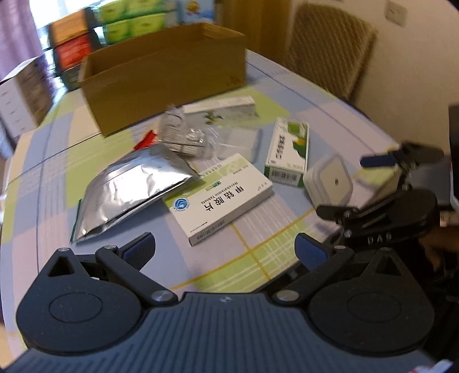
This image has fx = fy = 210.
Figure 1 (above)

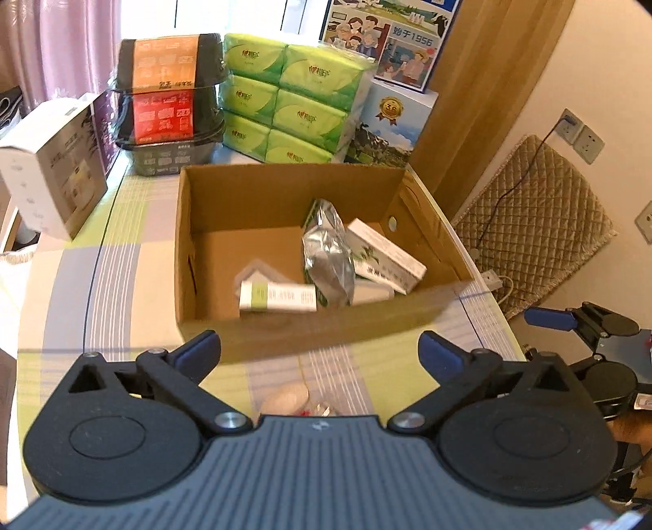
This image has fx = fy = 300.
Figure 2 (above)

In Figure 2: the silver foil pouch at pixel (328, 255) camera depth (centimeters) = 38.7
